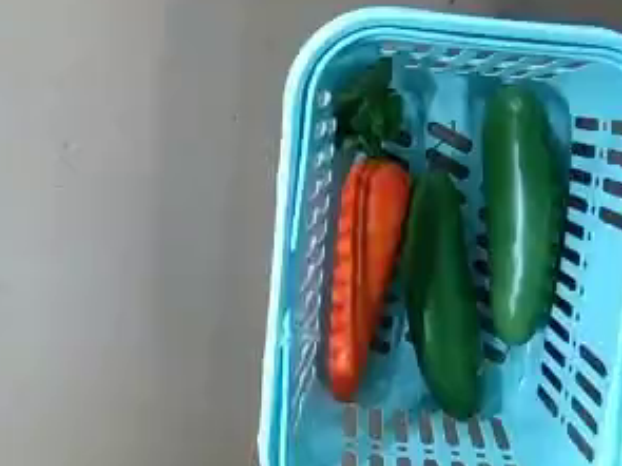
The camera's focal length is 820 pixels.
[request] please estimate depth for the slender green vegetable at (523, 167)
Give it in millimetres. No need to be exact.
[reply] 518
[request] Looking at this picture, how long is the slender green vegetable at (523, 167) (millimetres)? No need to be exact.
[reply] 166
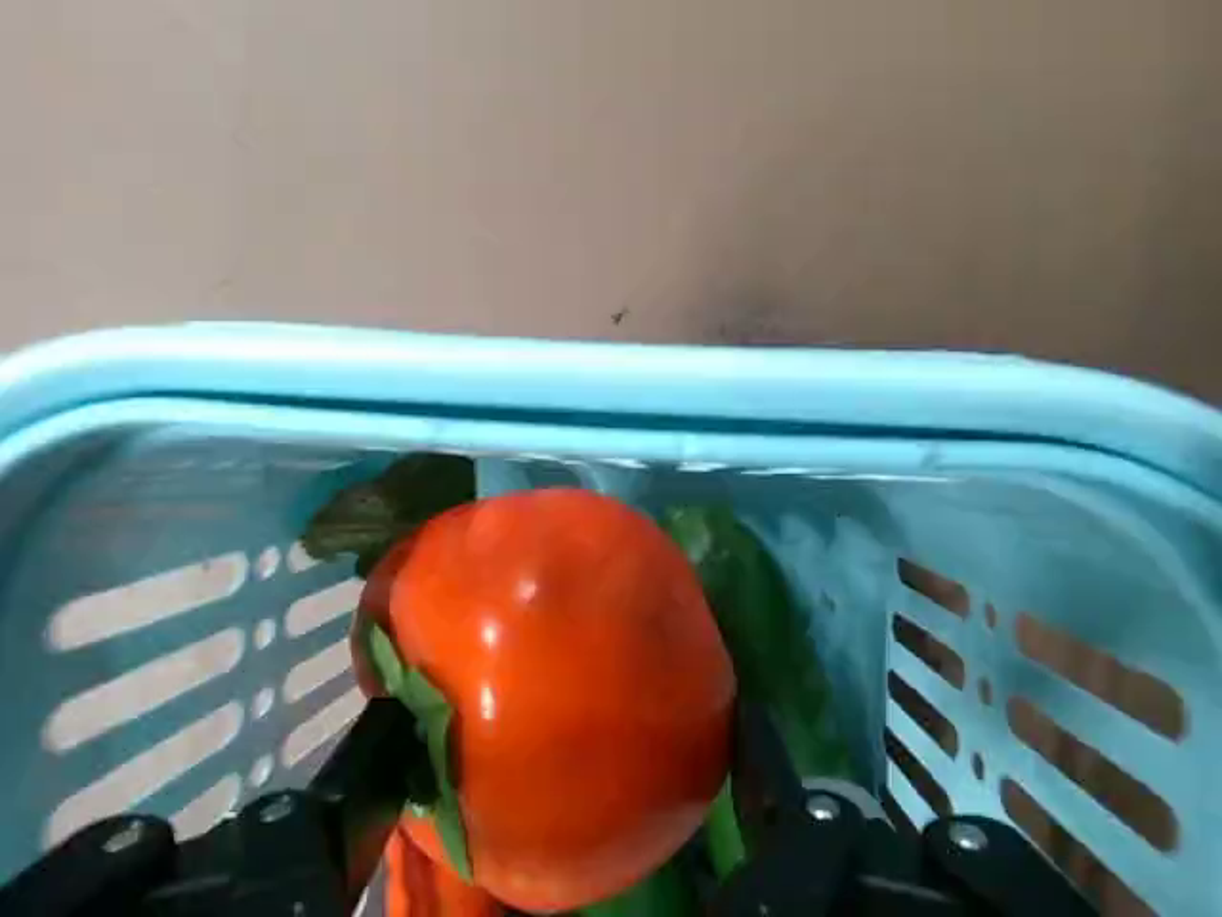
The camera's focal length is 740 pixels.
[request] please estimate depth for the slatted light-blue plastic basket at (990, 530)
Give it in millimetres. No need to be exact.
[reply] 149
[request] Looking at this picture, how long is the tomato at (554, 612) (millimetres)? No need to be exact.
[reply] 74
